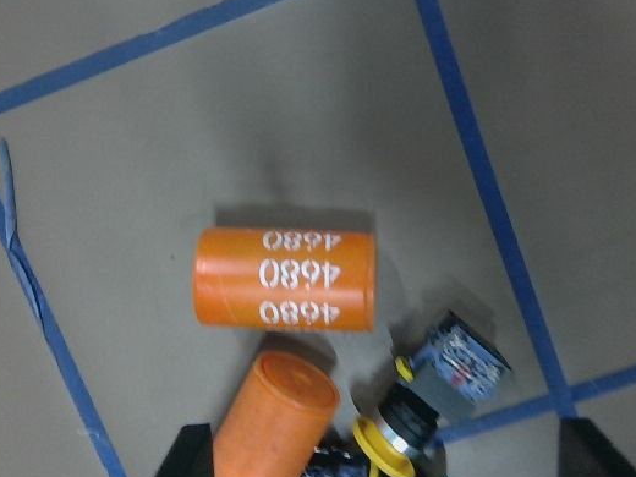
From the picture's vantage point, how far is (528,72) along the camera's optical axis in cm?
26.6

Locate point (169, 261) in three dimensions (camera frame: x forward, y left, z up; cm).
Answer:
(29.8, 7.7, -1.2)

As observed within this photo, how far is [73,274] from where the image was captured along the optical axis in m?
0.302

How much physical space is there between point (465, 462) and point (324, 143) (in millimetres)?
188

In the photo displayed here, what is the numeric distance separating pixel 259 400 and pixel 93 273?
0.364 ft

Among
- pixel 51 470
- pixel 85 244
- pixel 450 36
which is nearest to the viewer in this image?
pixel 450 36

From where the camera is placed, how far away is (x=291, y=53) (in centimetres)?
27.3

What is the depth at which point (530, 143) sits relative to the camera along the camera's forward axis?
0.272m

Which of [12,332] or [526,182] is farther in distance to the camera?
[12,332]

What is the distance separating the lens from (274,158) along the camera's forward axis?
0.283 meters

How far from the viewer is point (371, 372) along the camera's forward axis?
0.304 meters

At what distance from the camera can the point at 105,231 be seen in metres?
0.296

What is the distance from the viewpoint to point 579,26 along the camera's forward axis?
0.261 metres

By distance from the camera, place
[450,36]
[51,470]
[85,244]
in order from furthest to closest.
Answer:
[51,470] → [85,244] → [450,36]

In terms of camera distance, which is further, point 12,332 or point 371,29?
point 12,332

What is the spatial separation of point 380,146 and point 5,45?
0.191 m

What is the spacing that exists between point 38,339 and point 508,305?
249mm

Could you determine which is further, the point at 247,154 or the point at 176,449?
the point at 247,154

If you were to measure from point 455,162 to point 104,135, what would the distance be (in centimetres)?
17.5

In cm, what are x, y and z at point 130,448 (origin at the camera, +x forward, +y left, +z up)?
(31.8, 10.3, -11.6)

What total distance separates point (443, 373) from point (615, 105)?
15.3 cm

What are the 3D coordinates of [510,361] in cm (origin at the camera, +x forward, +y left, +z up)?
(29.4, -10.1, -6.4)

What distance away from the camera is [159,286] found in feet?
0.986
